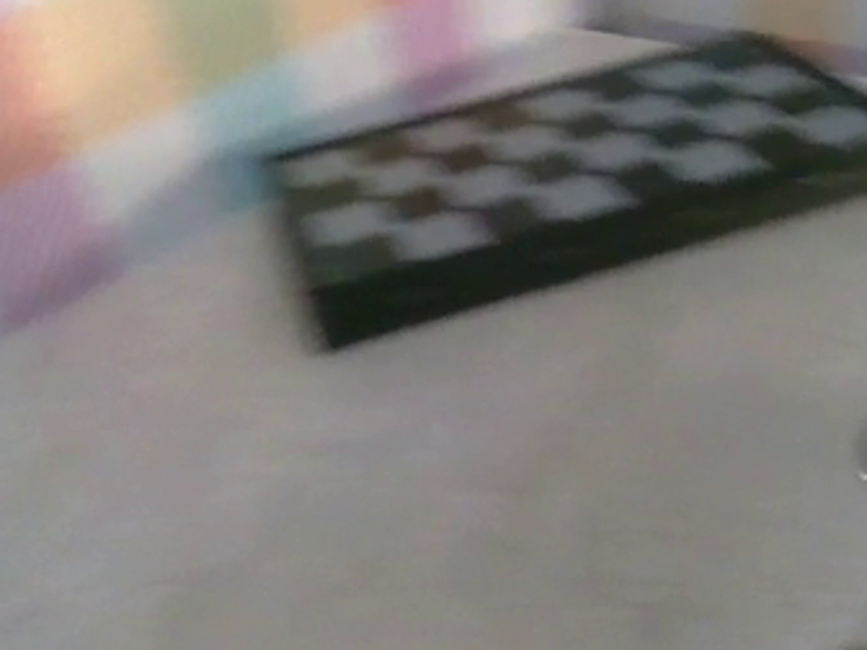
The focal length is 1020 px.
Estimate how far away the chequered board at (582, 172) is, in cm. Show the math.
Physical size ~ 34.6 cm
Edges: (294, 254), (860, 95)
Apparent size = sqrt((860 - 294)**2 + (254 - 95)**2) = 588 px
Depth = focal length * physical size / apparent size = 1020 * 34.6 / 588 = 60.0 cm
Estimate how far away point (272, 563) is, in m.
0.43
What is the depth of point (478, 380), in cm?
50.3
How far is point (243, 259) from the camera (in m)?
0.64
